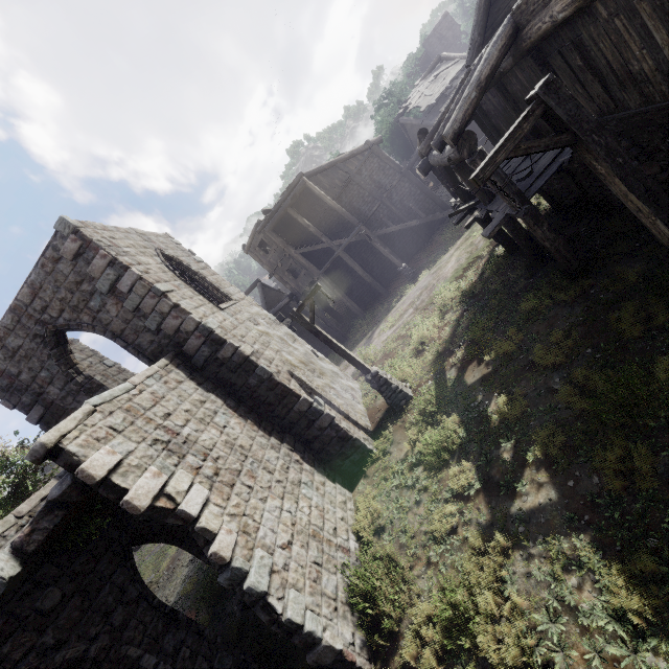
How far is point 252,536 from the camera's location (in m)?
6.57

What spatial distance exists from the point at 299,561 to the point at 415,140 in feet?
101

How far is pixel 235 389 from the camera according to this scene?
34.0ft

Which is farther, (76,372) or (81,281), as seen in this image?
(76,372)

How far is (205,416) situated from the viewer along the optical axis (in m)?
8.58

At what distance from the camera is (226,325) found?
1093 centimetres

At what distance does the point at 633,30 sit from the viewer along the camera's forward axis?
5.24 m

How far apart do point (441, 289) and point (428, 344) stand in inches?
118

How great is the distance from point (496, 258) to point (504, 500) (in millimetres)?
9943

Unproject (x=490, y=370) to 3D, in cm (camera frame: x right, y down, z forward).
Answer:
(451, 104, 965)

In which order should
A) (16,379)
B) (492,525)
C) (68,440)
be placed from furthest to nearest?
(16,379) > (492,525) > (68,440)

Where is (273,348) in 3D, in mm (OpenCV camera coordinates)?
(-2235, 516, 12227)

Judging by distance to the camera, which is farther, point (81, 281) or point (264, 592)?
point (81, 281)

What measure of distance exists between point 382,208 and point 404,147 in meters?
10.5

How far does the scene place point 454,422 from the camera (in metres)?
9.21

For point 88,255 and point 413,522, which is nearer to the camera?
point 413,522

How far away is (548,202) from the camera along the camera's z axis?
1279cm

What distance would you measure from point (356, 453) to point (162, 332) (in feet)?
23.3

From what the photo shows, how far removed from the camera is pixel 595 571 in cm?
467

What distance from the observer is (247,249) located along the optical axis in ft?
83.3

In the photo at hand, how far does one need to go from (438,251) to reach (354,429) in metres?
15.6

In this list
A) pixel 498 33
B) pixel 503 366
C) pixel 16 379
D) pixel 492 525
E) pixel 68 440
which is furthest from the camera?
pixel 16 379

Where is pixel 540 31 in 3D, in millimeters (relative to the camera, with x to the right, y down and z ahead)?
(4000, -5863, 6480)
